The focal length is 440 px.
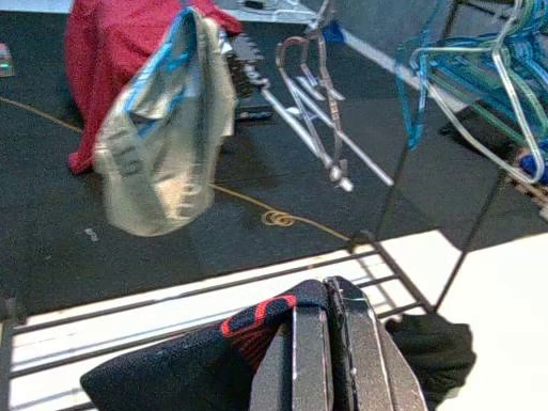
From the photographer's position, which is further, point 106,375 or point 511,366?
point 511,366

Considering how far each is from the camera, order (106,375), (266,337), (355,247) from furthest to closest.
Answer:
(355,247) > (106,375) > (266,337)

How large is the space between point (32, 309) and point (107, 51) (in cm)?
75.7

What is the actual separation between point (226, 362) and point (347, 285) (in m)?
0.036

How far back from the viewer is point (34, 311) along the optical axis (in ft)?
3.408

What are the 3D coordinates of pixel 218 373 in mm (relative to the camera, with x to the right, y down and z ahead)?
(-14, 42, 108)

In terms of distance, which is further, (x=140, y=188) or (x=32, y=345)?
(x=32, y=345)

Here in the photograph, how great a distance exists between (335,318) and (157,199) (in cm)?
41.9

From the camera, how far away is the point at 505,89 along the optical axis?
645mm

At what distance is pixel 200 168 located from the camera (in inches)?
21.82

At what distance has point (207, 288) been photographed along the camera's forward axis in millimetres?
1140

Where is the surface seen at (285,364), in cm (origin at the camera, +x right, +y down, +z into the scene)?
(0.2, 2.9, 7.7)

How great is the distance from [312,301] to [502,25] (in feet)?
2.489

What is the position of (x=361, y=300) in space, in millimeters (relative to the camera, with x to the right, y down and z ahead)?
(19, 20, 90)

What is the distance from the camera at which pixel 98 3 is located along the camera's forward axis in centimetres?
146.2

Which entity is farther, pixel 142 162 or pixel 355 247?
pixel 355 247

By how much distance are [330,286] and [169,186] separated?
460 millimetres

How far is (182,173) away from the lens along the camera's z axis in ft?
1.777

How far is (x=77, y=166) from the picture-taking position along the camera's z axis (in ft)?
4.712

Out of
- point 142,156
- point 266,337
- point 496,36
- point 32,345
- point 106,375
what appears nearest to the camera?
point 266,337

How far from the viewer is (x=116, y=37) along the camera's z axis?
1.323 meters

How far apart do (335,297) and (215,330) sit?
0.034 metres

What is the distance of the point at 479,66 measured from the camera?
2.239ft
